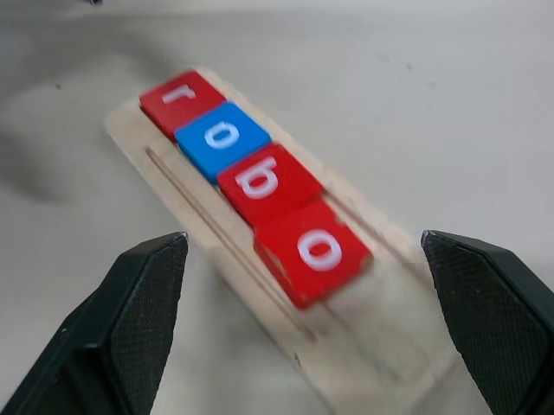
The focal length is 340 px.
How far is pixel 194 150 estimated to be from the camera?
14.6cm

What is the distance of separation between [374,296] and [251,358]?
0.047 m

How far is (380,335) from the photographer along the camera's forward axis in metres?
0.112

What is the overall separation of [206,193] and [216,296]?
0.044 metres

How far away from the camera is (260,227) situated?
0.124 metres

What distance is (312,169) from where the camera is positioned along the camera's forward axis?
149mm

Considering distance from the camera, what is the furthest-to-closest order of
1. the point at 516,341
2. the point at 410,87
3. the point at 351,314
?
1. the point at 410,87
2. the point at 351,314
3. the point at 516,341

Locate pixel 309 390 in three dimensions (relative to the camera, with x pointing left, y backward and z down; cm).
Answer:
(-1.1, -10.4, 5.7)

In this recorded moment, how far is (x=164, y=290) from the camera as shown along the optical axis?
0.266 feet

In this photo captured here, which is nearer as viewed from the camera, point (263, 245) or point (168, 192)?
point (263, 245)

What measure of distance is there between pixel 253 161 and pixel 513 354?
0.344 ft

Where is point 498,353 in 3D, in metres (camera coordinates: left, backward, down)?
(-0.045, -0.068, 0.030)

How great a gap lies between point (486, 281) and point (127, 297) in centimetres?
7.3

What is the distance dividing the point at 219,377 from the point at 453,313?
2.82 inches

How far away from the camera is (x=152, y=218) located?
0.140m

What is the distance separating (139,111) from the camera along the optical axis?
0.557ft

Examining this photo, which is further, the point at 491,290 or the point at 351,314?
the point at 351,314

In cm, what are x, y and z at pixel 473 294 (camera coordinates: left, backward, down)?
(-4.5, -7.7, 2.0)

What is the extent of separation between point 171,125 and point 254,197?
0.056 meters

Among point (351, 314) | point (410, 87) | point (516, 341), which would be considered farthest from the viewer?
point (410, 87)

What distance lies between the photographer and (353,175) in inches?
5.83

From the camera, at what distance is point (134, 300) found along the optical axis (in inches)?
2.54

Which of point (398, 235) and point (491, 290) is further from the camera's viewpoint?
point (398, 235)
